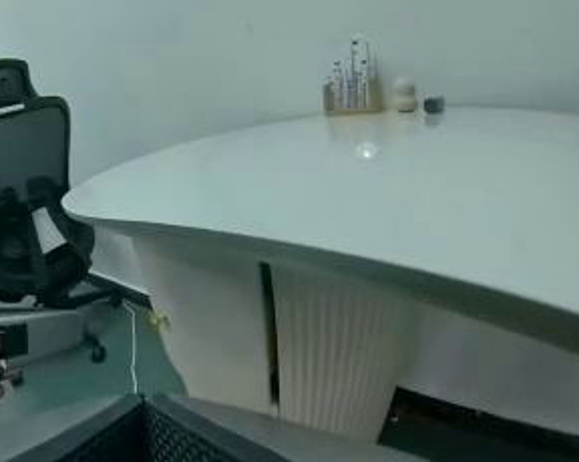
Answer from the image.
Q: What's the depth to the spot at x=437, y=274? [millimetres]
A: 106 mm
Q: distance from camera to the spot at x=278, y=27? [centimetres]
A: 59.9 cm
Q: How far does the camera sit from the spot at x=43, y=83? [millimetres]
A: 957 mm
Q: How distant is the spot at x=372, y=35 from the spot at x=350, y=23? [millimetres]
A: 47 mm
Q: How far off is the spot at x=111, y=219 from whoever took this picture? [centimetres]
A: 19.0 cm
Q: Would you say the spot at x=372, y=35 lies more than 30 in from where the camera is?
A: no
